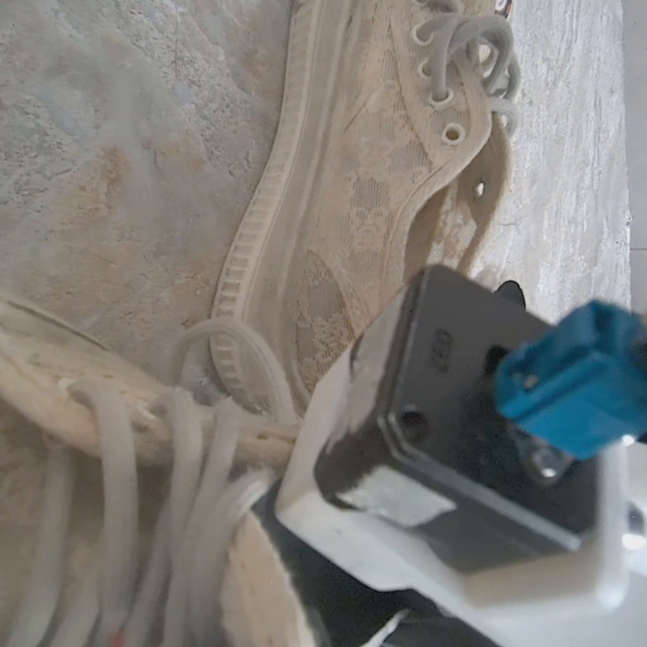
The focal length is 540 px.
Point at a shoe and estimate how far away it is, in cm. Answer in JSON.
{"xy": [381, 183], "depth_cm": 18.5}
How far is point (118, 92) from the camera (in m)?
0.18
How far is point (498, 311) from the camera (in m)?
0.09
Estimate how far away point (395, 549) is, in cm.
9.4
